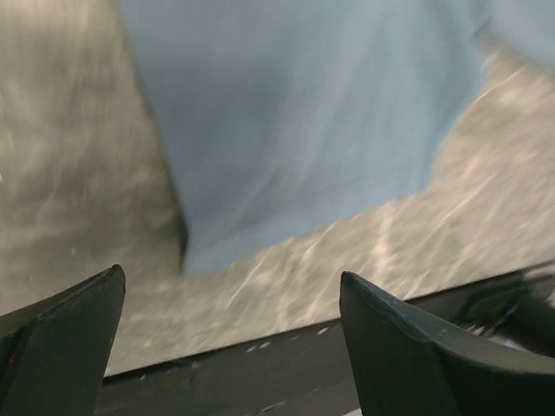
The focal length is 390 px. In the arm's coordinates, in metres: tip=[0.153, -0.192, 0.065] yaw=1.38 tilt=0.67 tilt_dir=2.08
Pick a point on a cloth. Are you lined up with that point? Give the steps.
Cloth: at (307, 110)
Going straight down, the gripper lands at: (176, 223)
Offset right in the image ≈ 0.075 m
Offset up in the image ≈ 0.050 m
Image right, in the arm's axes = (cos(yaw), sin(yaw)) = (cos(1.38), sin(1.38)) = (0.190, 0.982)
Image up, in the arm's axes = (-sin(yaw), cos(yaw)) = (-0.982, 0.190)
Move = offset right * image right + offset up * image up = 0.075 * (0.190, 0.982) + 0.050 * (-0.982, 0.190) = (-0.035, 0.083) m
Target = tip + move = (0.153, -0.192) + (-0.035, 0.083) = (0.118, -0.109) m
Distance to move = sqrt((-0.035)^2 + 0.083^2) = 0.090 m
Lined up (within 0.02 m)? 0.090 >= 0.02, so no
